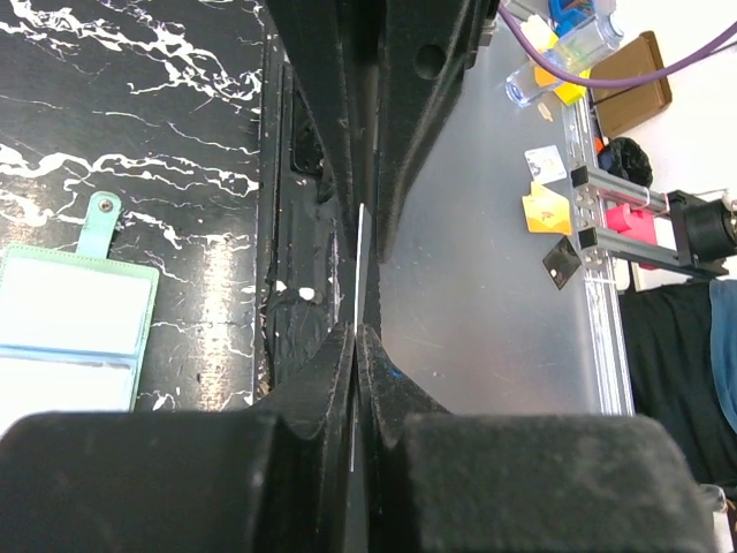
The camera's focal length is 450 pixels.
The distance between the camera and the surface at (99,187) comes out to thirty-eight centimetres.
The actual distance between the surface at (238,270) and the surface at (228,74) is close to twenty-one centimetres.
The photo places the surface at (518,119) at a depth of seventy centimetres.
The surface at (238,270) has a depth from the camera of forty-two centimetres.
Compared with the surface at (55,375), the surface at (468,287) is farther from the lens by twenty-five centimetres.
